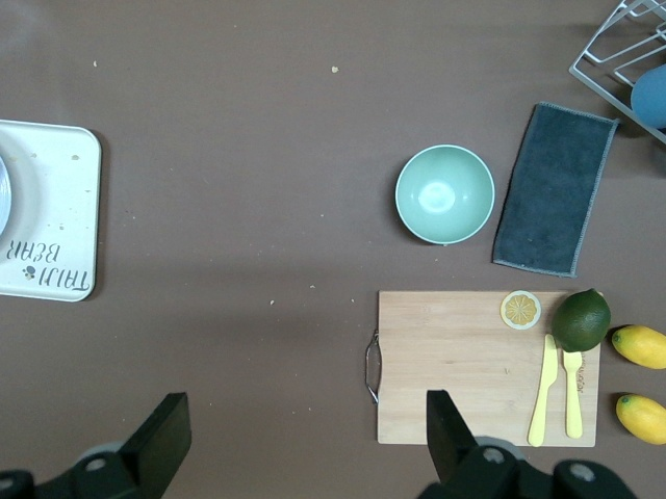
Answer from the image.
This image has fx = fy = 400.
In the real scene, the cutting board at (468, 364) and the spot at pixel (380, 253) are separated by 211 mm, point to point.
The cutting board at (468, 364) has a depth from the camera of 596 mm.
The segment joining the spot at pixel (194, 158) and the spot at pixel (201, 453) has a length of 462 mm.
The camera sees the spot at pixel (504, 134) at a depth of 580 mm.
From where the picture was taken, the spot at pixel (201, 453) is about 635 mm away.
